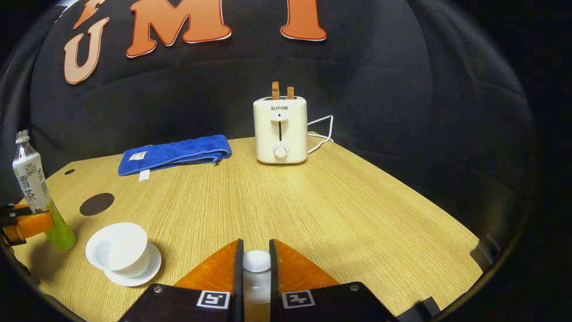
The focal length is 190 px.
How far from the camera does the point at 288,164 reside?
17.97 inches

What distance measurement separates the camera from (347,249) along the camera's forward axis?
193 mm

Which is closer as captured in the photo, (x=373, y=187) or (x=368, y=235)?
(x=368, y=235)

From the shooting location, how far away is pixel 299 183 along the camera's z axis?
361mm

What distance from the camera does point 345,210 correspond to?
0.272m

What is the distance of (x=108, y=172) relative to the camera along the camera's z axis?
0.372 metres

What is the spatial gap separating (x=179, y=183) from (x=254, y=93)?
40.5cm

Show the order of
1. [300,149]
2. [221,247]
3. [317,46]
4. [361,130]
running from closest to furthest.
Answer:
[221,247], [300,149], [317,46], [361,130]

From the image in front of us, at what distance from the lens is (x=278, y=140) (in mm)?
426

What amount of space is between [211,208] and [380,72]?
706mm

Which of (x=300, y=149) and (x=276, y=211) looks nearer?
(x=276, y=211)

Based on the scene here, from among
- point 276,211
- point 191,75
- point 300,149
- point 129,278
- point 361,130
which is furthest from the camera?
point 361,130

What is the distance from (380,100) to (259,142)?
0.483m

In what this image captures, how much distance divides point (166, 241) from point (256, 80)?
565 mm

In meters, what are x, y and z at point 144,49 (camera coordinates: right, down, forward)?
(-0.437, -0.424, 0.370)

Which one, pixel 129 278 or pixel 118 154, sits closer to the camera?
pixel 129 278

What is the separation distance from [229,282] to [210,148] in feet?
1.506

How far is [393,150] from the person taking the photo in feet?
2.025

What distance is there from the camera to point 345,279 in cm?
15.0

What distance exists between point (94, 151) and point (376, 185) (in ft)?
3.131

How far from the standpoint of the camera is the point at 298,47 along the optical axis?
0.526 meters

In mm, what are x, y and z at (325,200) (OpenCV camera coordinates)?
(68, 73, 302)

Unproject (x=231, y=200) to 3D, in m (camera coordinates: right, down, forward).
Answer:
(-0.091, 0.077, 0.303)
